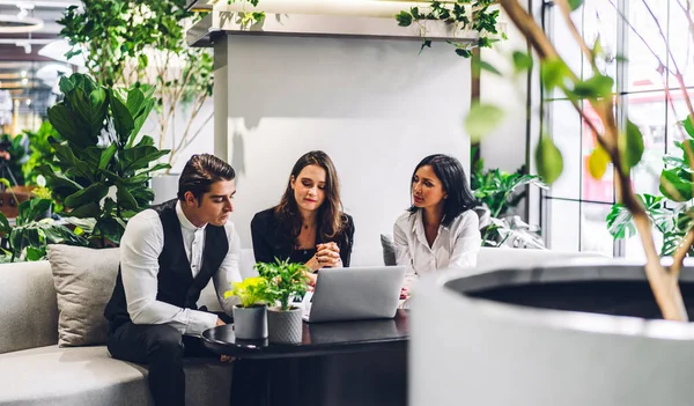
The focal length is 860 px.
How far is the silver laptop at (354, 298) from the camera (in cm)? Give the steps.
Edges: (311, 297), (400, 291)
True size: about 34.9 cm
Size in the image = sqrt((400 - 311)^2 + (297 - 291)^2) = 89 px
Distance from the camera = focal length * true size / size in the image = 860 * 34.9 / 89 = 337.2 cm
